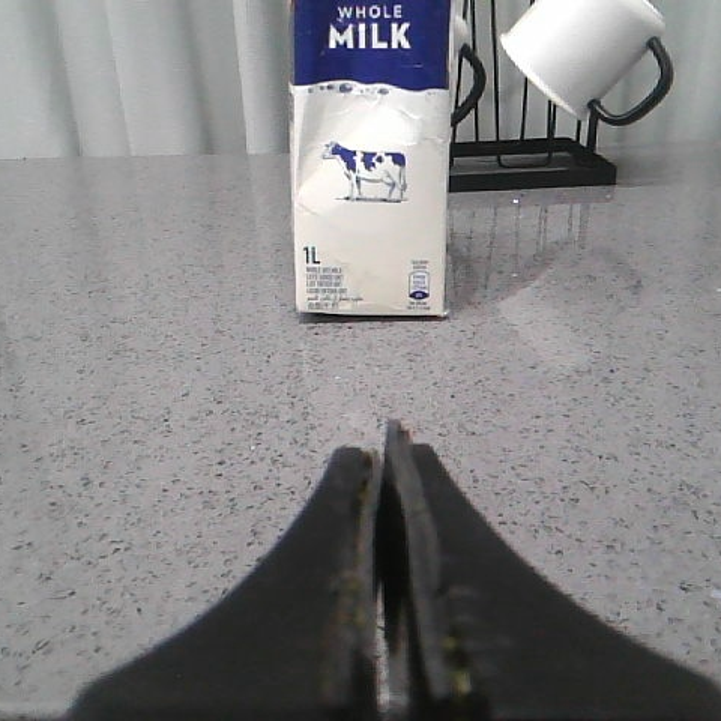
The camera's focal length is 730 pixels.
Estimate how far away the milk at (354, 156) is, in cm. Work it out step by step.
Physical size ≈ 7.1 cm
Edge pixels: (291, 155), (448, 158)
Apparent size = √((448 − 291)² + (158 − 155)²) = 157 px
Depth = focal length × physical size / apparent size = 730 × 7.1 / 157 = 33.0 cm
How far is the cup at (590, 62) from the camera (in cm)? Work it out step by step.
Physical size ≈ 11.0 cm
Edge pixels: (514, 62), (670, 62)
Apparent size = 670 − 514 = 156 px
Depth = focal length × physical size / apparent size = 730 × 11.0 / 156 = 51.5 cm
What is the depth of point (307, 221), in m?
0.348
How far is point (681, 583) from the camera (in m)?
0.205
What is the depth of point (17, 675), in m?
0.186
